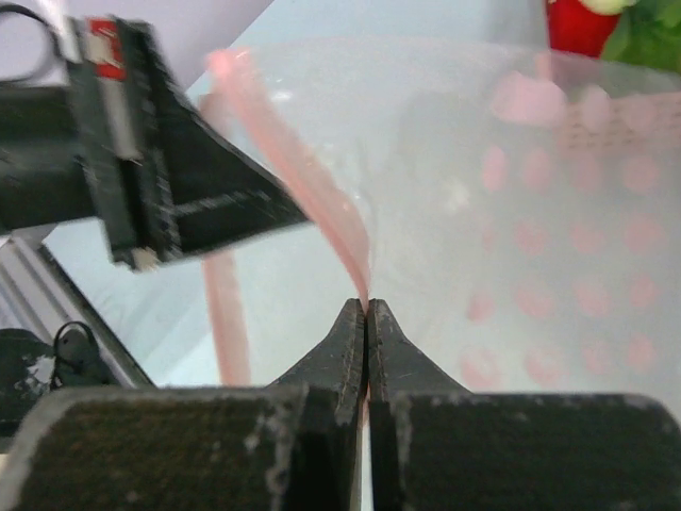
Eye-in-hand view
Prompt: depth of the surface at 596,121
(in centimeters)
Response: Its depth is about 40.0 centimetres.

Prompt: Report the depth difference of the surface at 46,330 with respect to the surface at 353,389. (in centimeters)
Response: It's 47.2 centimetres deeper.

Prompt: How far into the scene is the surface at 27,238, counting from the camera (centimeters)?
Response: Close to 63.9 centimetres.

Prompt: Please report the distance between the lens and the surface at 12,309. (in centimeters)
Response: Depth: 58.9 centimetres.

Prompt: Relative to the camera, is the surface at 7,393 farther off than the surface at 202,43?
Response: no

Prompt: What is the distance between the surface at 7,393 and the surface at 202,43, measured point to point (centimeters)?
Response: Estimated: 51.6 centimetres.

